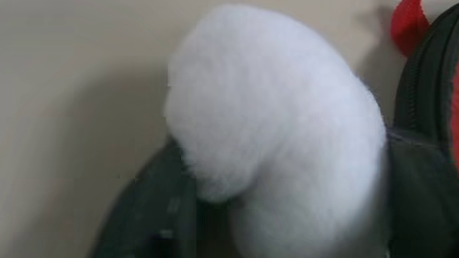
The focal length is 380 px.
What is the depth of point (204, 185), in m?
0.08
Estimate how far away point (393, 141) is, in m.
0.09
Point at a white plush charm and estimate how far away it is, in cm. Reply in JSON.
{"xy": [277, 151], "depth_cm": 7.4}
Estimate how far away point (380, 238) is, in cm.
8.0
